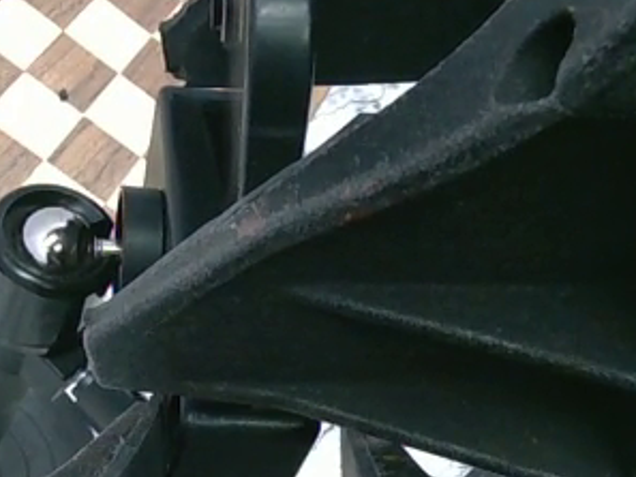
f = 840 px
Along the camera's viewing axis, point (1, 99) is 0.347 metres out.
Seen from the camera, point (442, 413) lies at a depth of 0.116 metres.
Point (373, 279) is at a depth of 0.105 metres.
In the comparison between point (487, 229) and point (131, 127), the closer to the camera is point (487, 229).
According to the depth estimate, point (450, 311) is 0.103 metres from the camera.
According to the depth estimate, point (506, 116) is 0.077 metres from the camera.
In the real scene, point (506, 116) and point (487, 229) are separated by 0.023 metres, point to point.
